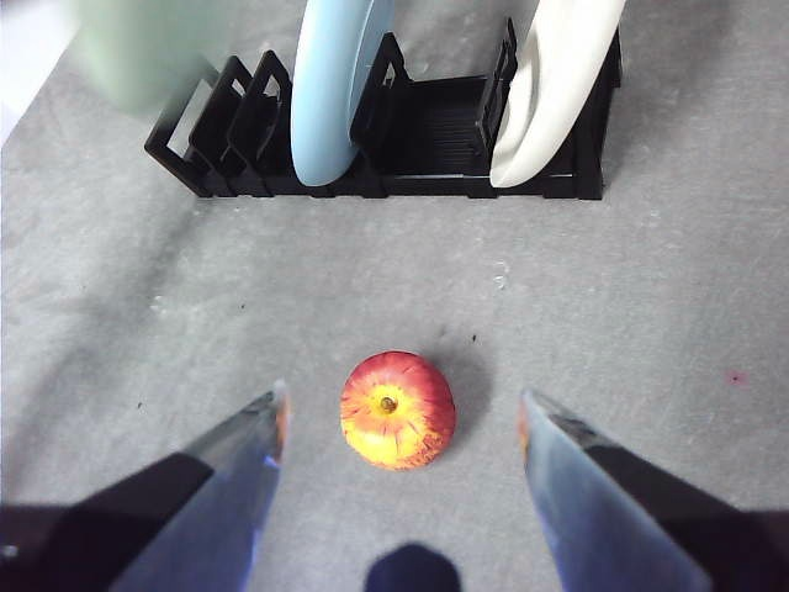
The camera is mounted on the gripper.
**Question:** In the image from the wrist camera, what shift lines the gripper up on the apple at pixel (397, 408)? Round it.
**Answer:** Left by 0 centimeters / down by 11 centimeters

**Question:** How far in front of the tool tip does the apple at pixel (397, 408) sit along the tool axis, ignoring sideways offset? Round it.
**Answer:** ~17 centimeters

